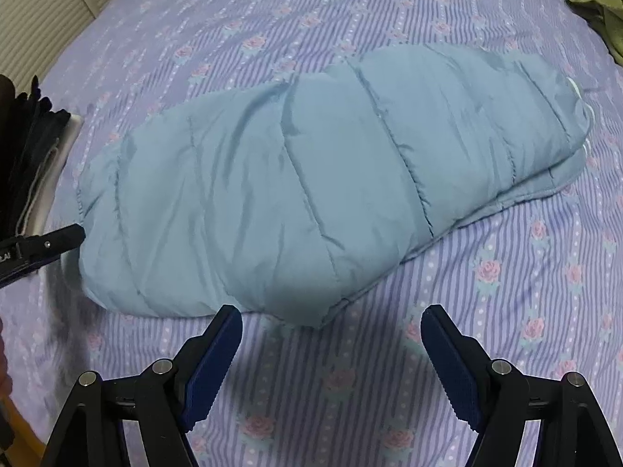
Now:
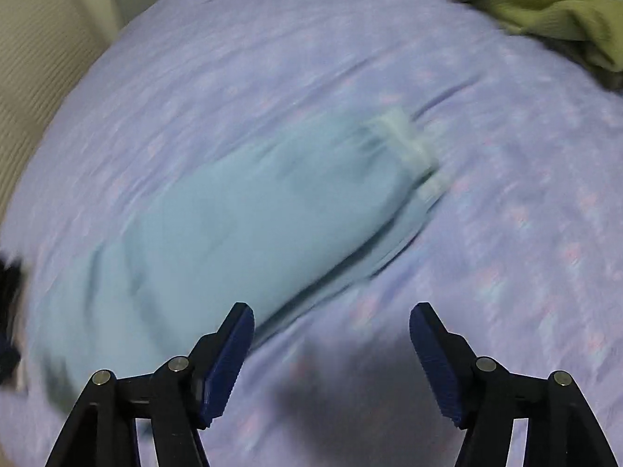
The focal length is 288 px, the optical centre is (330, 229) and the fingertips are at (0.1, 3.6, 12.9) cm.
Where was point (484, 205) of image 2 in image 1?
[607, 183]
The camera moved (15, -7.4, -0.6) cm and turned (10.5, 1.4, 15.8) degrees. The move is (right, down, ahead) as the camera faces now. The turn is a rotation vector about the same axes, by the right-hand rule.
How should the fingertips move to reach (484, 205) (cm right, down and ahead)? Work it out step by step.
Match in image 1: (607, 183)
Lens distortion: too large to triangulate
Depth ≈ 23.3 cm
Right of the camera ≈ 14.0 cm
Down from the camera ≈ -2.2 cm
Offset = (right, down, depth) - fingertips = (14.0, -2.2, 23.3) - (0.1, 3.6, 12.9) = (13.9, -5.8, 10.4) cm
Would closing now pinch that exact spot? no
